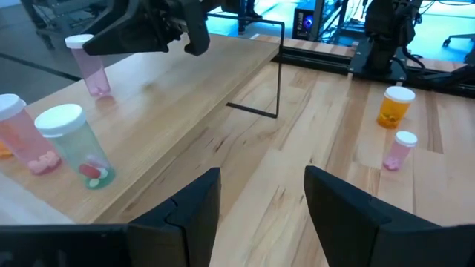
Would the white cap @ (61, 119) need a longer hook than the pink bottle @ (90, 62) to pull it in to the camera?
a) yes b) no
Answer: b) no
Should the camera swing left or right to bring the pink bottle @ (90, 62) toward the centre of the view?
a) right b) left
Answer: b) left
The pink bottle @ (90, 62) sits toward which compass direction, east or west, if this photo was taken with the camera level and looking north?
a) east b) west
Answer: b) west
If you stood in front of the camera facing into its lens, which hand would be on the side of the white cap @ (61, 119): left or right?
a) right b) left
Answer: a) right
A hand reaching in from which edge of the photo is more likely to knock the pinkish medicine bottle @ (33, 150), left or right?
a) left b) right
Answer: a) left
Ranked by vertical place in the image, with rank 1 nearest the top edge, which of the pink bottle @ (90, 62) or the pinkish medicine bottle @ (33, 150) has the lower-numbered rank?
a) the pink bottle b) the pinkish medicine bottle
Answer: a) the pink bottle
